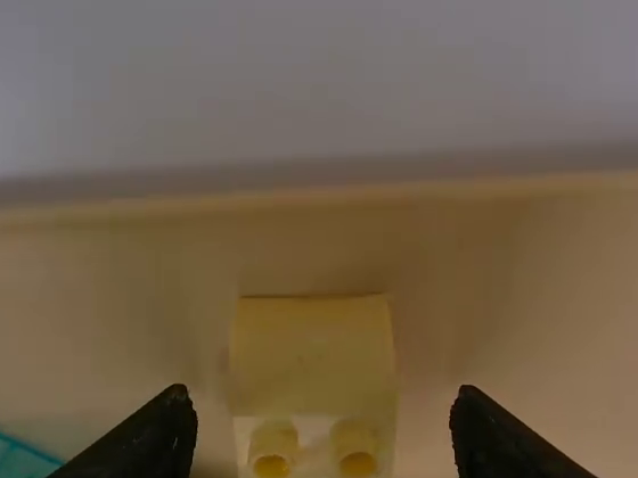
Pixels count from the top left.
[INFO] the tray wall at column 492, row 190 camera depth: 8.9 centimetres.
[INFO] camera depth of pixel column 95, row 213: 8.9 centimetres.
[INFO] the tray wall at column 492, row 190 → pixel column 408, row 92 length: 2.6 centimetres.
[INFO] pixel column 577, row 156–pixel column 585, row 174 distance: 0.4 centimetres.
